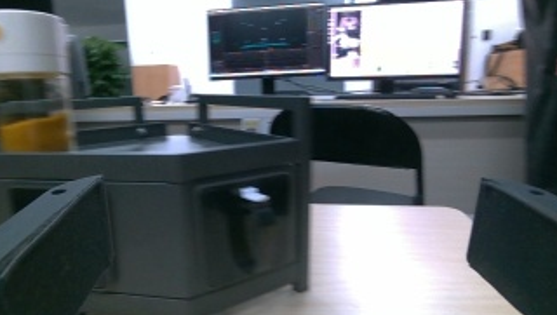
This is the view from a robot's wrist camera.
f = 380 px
Guess how far the point at (476, 110) is from the lens. [m] Use a full sentence. -> The point at (476, 110) appears at a camera distance of 1.55 meters.
Which is farther out, the point at (75, 25) or the point at (75, 54)? Use a full sentence. -> In terms of distance to the camera, between the point at (75, 25) and the point at (75, 54) the larger belongs to the point at (75, 25).
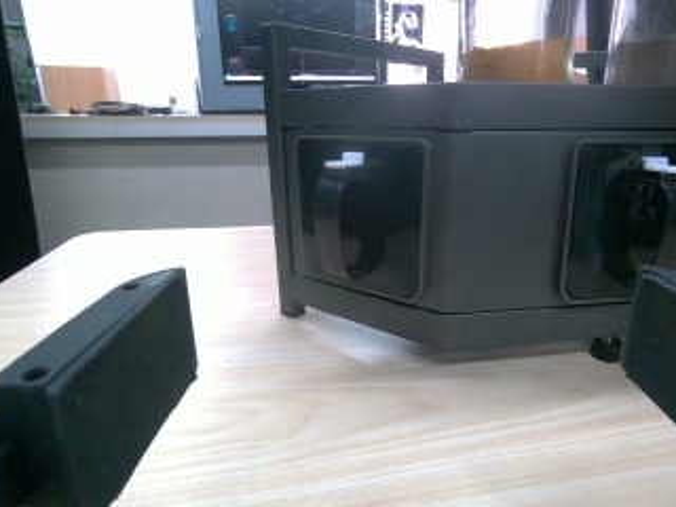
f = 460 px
Guess how far the point at (294, 32) is from the lens. [m] Use a full sentence. -> The point at (294, 32) appears at a camera distance of 0.23 meters.
Which is farther out, the point at (165, 45) or the point at (159, 163)? Use a full sentence. -> In terms of distance to the camera, between the point at (165, 45) and the point at (159, 163) the larger belongs to the point at (165, 45).
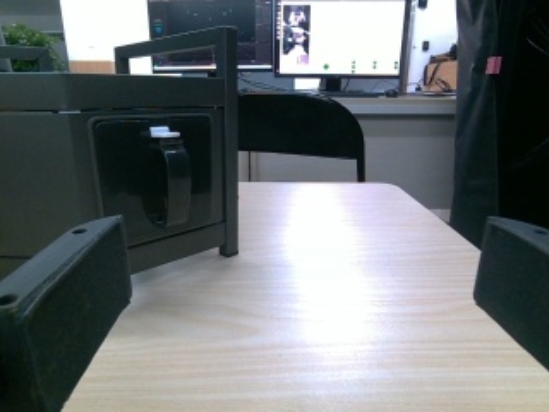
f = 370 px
Guess how far the point at (393, 351) is from the lens. [m] Use a full sentence. -> The point at (393, 351) appears at a camera distance of 0.19 meters.
Which is farther out, the point at (539, 30) or the point at (14, 222)? Use a full sentence. -> In terms of distance to the camera, between the point at (539, 30) and the point at (14, 222) the larger belongs to the point at (539, 30).
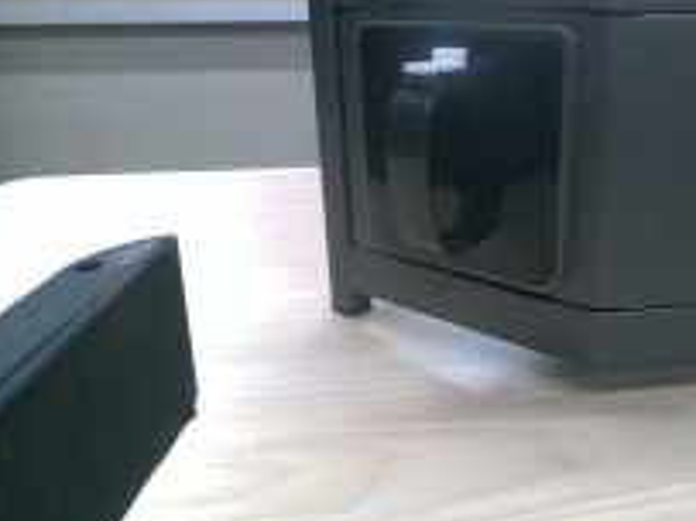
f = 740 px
Guess how far the point at (337, 310) is from the lens. [m] Use a full sentence. -> The point at (337, 310) appears at a camera distance of 0.27 meters.
Which is farther out, the point at (255, 131) or the point at (228, 279)? Use a full sentence. -> In terms of distance to the camera, between the point at (255, 131) and the point at (228, 279) the larger belongs to the point at (255, 131).
